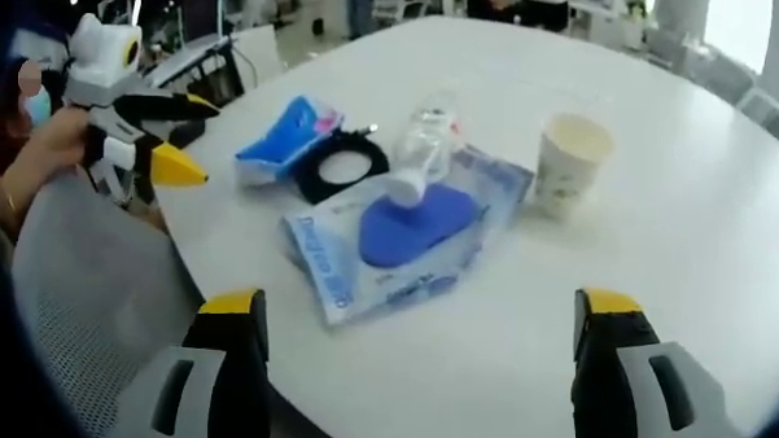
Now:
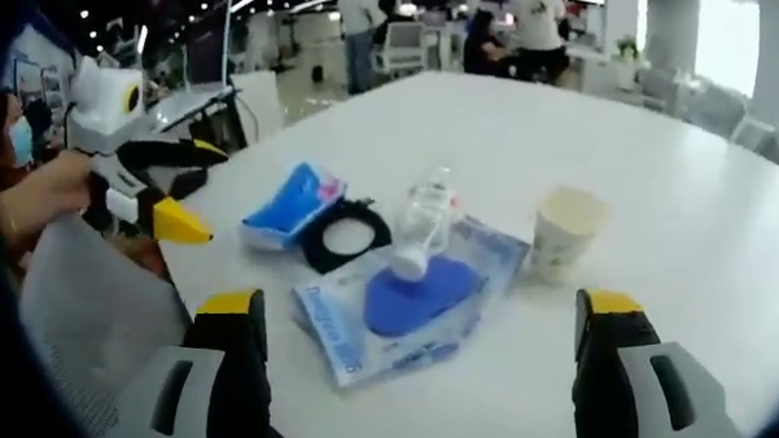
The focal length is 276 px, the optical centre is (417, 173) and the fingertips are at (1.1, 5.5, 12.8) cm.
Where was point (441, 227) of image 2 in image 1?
[441, 153]
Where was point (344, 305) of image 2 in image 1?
[337, 234]
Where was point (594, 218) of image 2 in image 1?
[601, 146]
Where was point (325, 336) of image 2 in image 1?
[316, 268]
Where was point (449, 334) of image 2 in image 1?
[447, 266]
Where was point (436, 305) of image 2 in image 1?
[433, 234]
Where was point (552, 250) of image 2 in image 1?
[557, 180]
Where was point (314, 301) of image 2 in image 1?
[306, 231]
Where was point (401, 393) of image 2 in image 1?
[394, 331]
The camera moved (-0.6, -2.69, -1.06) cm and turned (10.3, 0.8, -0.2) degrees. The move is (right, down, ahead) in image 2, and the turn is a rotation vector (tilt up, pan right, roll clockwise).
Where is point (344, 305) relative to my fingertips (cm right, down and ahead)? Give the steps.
In image 1: (337, 234)
Lens distortion: too large to triangulate
Estimated depth ≈ 22.5 cm
Right of the camera ≈ -6.7 cm
Down from the camera ≈ 12.0 cm
Offset = (right, down, depth) − fingertips = (-6.7, 12.0, 22.5) − (1.1, 5.5, 12.8) = (-7.8, 6.5, 9.7) cm
Between the fingers? no
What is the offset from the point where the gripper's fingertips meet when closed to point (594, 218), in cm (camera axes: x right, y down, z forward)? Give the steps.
In image 1: (601, 146)
Lens distortion: too large to triangulate
Estimated depth ≈ 20.5 cm
Right of the camera ≈ 15.6 cm
Down from the camera ≈ 3.9 cm
Offset = (right, down, depth) − fingertips = (15.6, 3.9, 20.5) − (1.1, 5.5, 12.8) = (14.5, -1.6, 7.7) cm
Between the fingers? no
